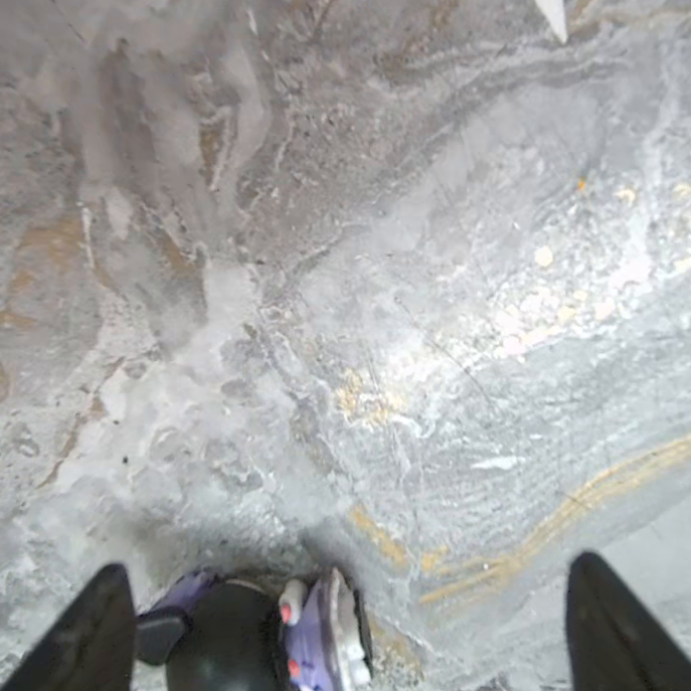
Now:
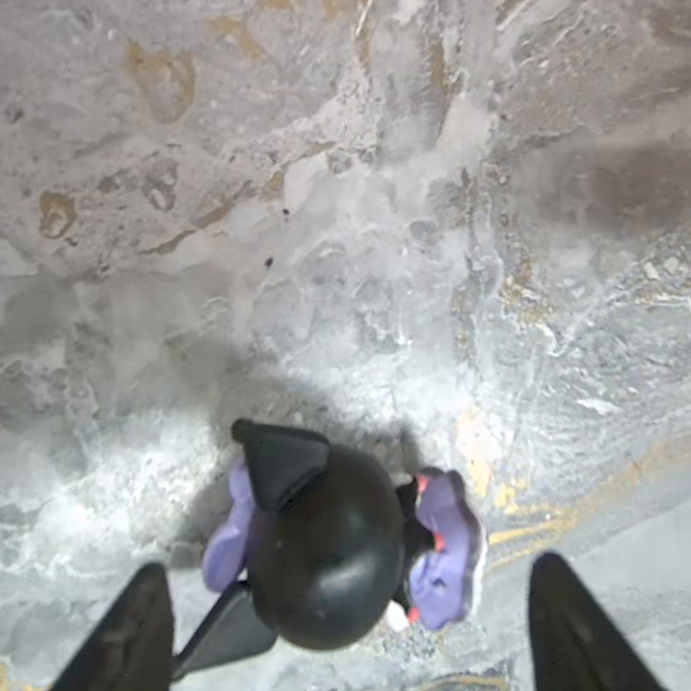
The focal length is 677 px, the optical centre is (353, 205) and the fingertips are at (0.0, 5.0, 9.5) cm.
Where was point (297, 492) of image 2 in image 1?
[173, 652]
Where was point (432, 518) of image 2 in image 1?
[295, 645]
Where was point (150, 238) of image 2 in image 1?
[38, 476]
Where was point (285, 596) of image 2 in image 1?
out of view
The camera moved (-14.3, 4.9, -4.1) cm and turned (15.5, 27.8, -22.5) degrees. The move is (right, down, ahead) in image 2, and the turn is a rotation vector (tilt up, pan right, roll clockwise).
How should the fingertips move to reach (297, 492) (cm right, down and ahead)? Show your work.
In image 1: (173, 652)
Lens distortion: small
With the camera's turn undone = (173, 652) rotated by (-15.5, -27.8, 22.5) degrees = (-836, 1029)
Disparity in x = -836 - 297 = -1133 px
Pixels from centre = -836 - 353 = -1189 px
Depth = (focal length * move right - pixels from centre * move ahead) / disparity = (677 * (-14.3) - (-1189) * (-4.1)) / (-1133) = (-9681.1 - 4874.9) / (-1133) = -14556 / (-1133) = 12.8 cm
Right of the camera ≈ -1.1 cm
Down from the camera ≈ 5.1 cm
Offset = (right, down, depth) - fingertips = (-1.1, 5.1, 12.8) - (0.0, 5.0, 9.5) = (-1.1, 0.1, 3.3) cm
Between the fingers? no
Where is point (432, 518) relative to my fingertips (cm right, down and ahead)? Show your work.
In image 1: (295, 645)
Lens distortion: small
With the camera's turn undone = (295, 645) rotated by (-15.5, -27.8, 22.5) degrees = (-516, 1002)
Disparity in x = -516 - 432 = -948 px
Pixels from centre = -516 - 353 = -869 px
Depth = (focal length * move right - pixels from centre * move ahead) / disparity = (677 * (-14.3) - (-869) * (-4.1)) / (-948) = (-9681.1 - 3562.9) / (-948) = -13244 / (-948) = 14.0 cm
Right of the camera ≈ 1.6 cm
Down from the camera ≈ 6.0 cm
Offset = (right, down, depth) - fingertips = (1.6, 6.0, 14.0) - (0.0, 5.0, 9.5) = (1.6, 1.0, 4.5) cm
Between the fingers? no
